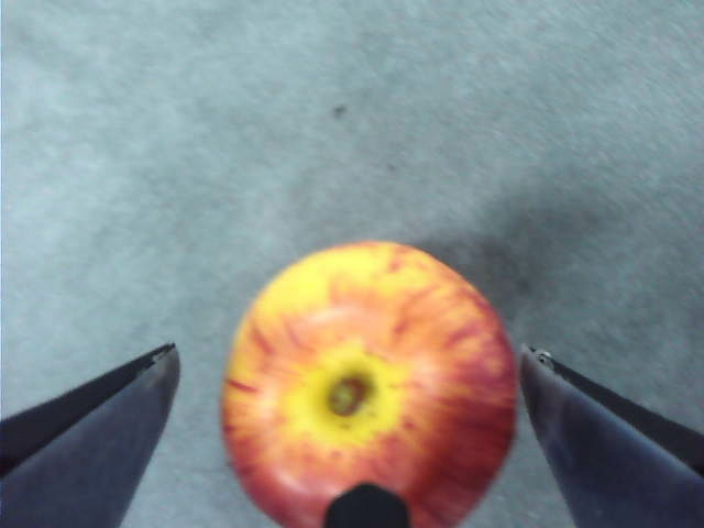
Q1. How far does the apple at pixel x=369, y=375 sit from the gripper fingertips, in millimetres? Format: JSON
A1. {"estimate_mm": 36}

